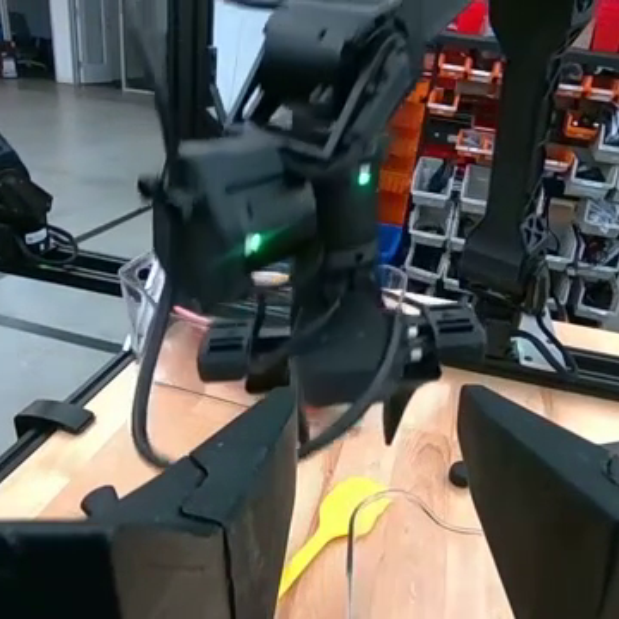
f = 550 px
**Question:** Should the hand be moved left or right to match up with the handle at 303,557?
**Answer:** Left.

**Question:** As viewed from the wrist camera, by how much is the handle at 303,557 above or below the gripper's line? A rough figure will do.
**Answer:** 9 inches down.

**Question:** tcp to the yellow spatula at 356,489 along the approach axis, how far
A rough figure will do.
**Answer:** 10 inches.

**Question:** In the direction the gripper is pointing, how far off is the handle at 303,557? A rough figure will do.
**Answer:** 8 inches.

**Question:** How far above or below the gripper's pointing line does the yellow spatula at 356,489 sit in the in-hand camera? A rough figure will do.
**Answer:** 9 inches down.

